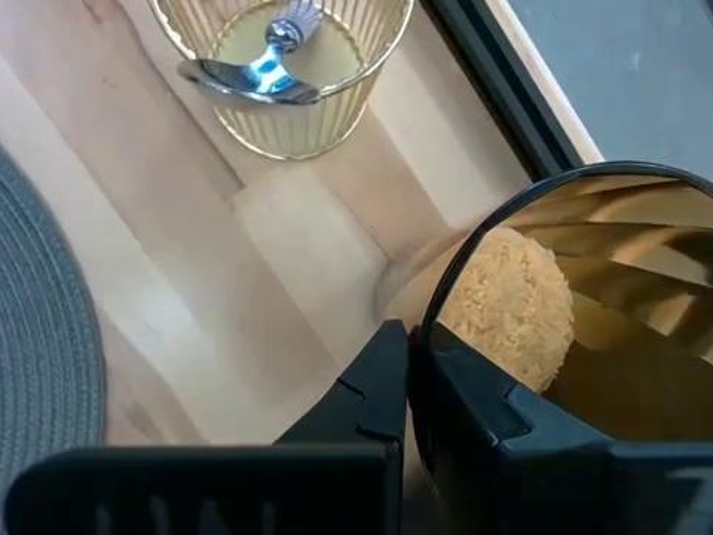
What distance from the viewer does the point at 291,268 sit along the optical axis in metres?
0.256

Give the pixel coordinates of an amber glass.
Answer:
(646, 342)

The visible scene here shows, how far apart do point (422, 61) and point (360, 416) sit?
23.8 centimetres

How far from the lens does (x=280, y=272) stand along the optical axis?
0.255 m

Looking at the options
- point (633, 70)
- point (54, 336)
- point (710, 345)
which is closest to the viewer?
point (710, 345)

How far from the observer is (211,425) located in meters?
0.252

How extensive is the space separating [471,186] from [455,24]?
8.5 cm

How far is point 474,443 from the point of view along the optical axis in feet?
0.223

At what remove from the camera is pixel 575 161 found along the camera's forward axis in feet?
0.835

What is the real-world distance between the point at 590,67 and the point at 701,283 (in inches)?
51.83

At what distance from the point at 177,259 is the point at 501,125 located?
18.4 centimetres

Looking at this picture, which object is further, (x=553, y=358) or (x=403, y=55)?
(x=403, y=55)

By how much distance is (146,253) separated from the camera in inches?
9.68

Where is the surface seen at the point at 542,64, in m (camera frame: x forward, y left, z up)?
(0.259, -0.100, 0.109)

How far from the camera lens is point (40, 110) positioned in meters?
0.238

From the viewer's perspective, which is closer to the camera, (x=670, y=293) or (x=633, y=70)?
(x=670, y=293)

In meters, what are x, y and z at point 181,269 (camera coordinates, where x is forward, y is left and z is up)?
(0.248, 0.087, -0.001)

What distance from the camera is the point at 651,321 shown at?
149 millimetres
